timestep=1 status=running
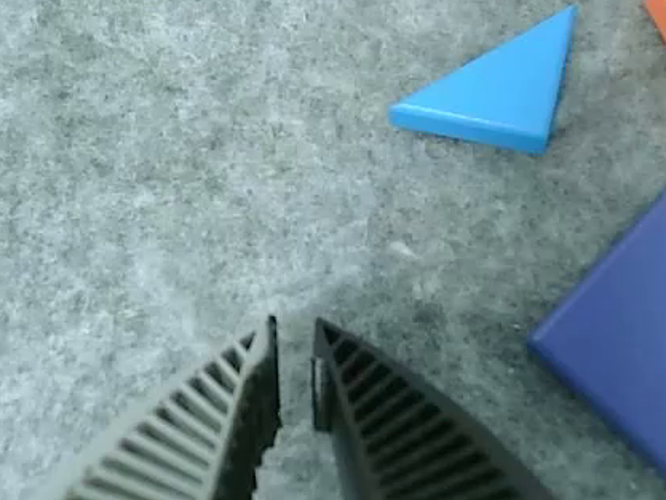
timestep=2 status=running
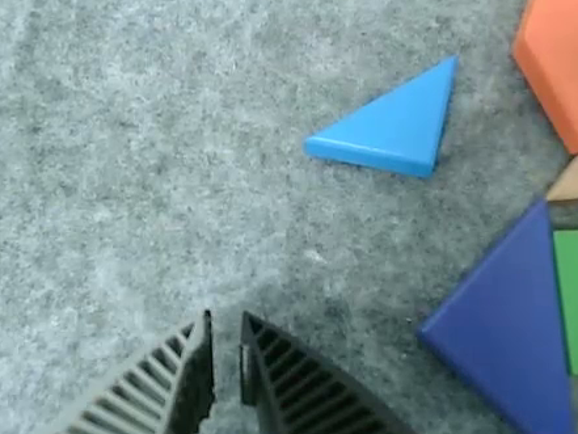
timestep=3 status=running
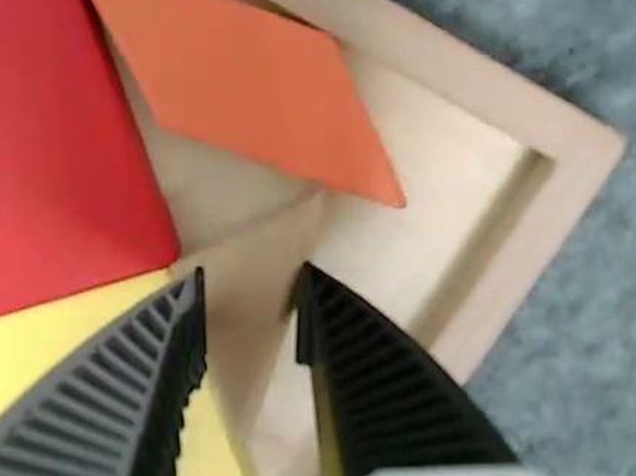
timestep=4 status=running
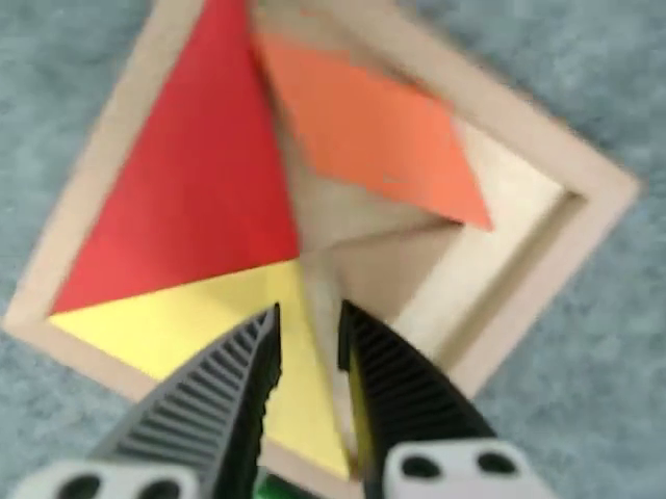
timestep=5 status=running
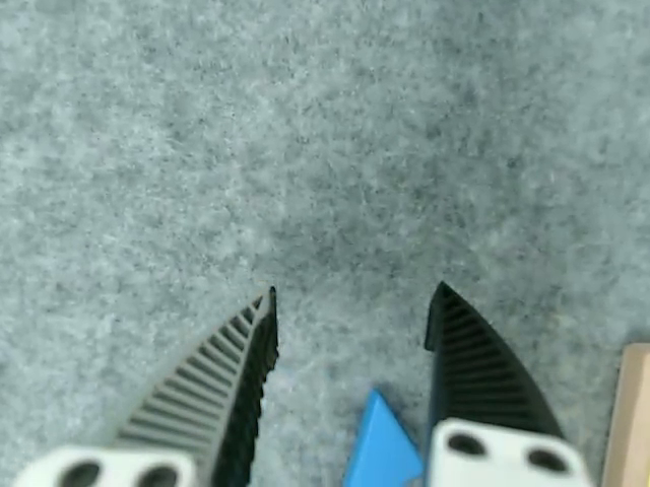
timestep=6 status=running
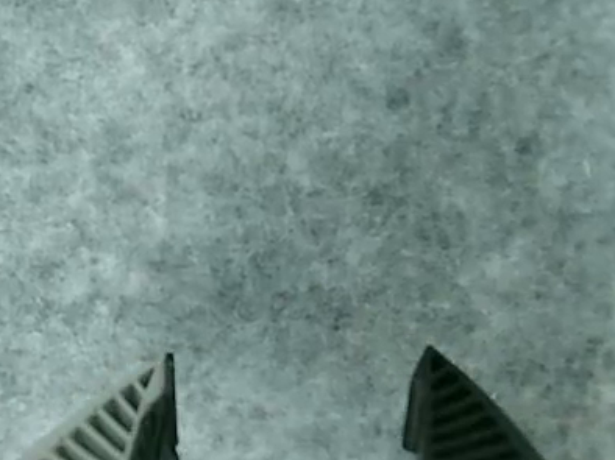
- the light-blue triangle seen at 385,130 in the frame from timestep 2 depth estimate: 6.4 inches
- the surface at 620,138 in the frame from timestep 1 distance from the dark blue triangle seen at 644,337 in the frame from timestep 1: 1.8 inches
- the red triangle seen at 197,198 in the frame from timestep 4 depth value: 4.1 inches
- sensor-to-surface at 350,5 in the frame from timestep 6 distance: 5.4 inches
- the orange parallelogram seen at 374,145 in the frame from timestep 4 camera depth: 4.0 inches
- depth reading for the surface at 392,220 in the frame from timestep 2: 6.5 inches
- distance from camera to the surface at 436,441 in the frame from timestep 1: 3.8 inches
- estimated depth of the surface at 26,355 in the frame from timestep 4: 5.1 inches
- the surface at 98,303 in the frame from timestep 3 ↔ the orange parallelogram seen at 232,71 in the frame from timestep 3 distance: 1.9 inches
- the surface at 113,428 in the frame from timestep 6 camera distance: 3.9 inches
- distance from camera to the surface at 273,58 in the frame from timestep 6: 5.4 inches
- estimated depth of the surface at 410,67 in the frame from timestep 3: 4.1 inches
